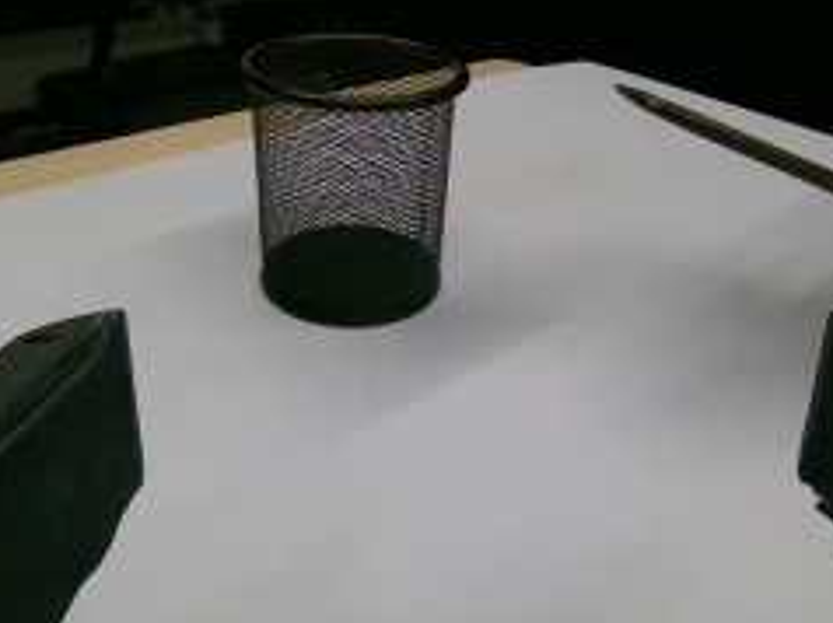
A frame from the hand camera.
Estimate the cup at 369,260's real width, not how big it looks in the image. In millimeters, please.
approximately 76 millimeters
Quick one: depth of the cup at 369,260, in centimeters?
approximately 30.9 centimeters
